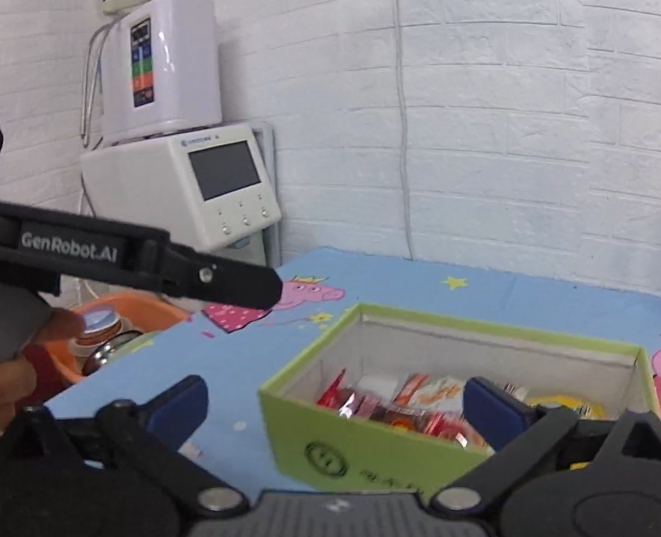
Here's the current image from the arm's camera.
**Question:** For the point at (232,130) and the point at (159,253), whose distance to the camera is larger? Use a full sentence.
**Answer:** Comparing the point at (159,253) and the point at (232,130), the more distant object is the point at (232,130).

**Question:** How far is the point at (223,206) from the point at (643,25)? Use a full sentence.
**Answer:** The direct distance between the point at (223,206) and the point at (643,25) works out to 810 millimeters.

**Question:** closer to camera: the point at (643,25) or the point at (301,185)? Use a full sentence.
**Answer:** Of the point at (643,25) and the point at (301,185), the one in front from the camera's view is the point at (643,25).

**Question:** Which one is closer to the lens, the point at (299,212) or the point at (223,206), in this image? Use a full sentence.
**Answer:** For the point at (299,212) versus the point at (223,206), closer to the camera is the point at (223,206).

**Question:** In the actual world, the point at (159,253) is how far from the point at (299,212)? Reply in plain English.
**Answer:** Straight-line distance, the point at (159,253) to the point at (299,212): 760 millimeters.

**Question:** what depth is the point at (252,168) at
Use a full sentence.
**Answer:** Along the camera's viewing axis, the point at (252,168) is 819 millimeters out.

